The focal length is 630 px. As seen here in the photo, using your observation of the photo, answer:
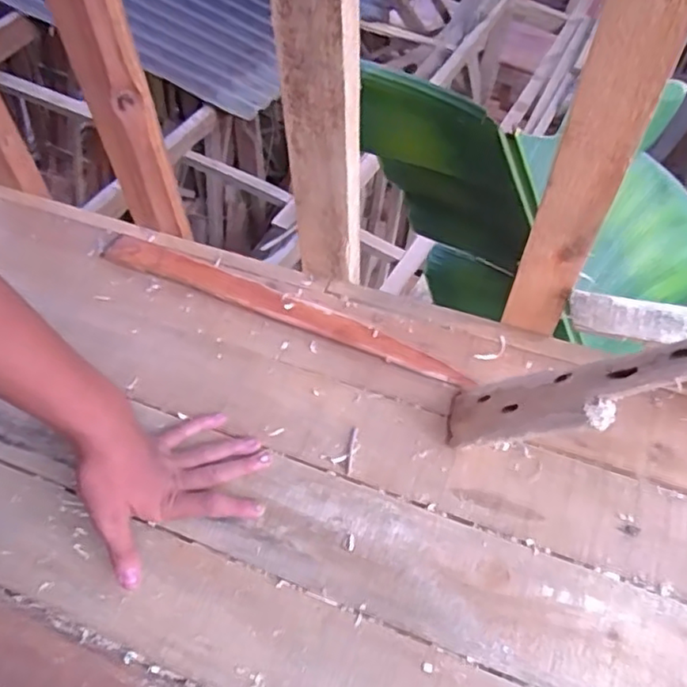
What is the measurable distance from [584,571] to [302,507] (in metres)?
0.219

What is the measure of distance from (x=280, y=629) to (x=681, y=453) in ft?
1.127

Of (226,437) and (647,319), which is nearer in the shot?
(647,319)

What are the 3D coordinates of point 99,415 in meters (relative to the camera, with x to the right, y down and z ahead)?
(-0.171, 0.050, 0.440)

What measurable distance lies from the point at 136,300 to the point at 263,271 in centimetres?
13.4

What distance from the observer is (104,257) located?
26.82 inches

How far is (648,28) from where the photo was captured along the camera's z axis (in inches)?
13.65

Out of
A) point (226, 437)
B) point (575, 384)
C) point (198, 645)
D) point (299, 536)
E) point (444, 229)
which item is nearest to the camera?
point (575, 384)

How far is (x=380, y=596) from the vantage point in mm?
470

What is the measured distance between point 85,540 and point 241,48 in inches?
85.97

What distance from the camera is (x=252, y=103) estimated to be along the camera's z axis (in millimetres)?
2101

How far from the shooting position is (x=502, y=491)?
50.5 centimetres

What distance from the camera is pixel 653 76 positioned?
14.47 inches

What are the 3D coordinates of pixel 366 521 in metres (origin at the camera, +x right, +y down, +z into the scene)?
(0.018, 0.141, 0.500)

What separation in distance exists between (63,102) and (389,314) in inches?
77.72

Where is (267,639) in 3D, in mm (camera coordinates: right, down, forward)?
(-55, 214, 456)

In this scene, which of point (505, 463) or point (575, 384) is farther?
point (505, 463)

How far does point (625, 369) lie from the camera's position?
36.3 centimetres

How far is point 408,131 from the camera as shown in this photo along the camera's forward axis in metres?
0.817

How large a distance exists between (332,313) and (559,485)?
25.2cm

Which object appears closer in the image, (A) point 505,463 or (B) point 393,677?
(B) point 393,677

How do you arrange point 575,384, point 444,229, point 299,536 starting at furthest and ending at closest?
point 444,229
point 299,536
point 575,384

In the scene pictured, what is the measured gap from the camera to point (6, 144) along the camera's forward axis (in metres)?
0.707
